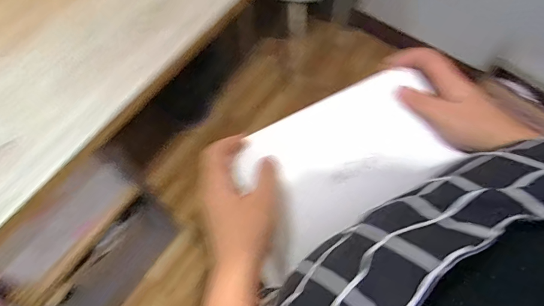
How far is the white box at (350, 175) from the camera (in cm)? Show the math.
Endpoints: (266, 256), (467, 154)
True size ≈ 22.0 cm
Size in pixels = √((467 - 266)² + (256 - 154)²) = 225 px
Focal length ≈ 390 px
Distance = focal length · true size / size in pixels = 390 · 22.0 / 225 = 38.1 cm
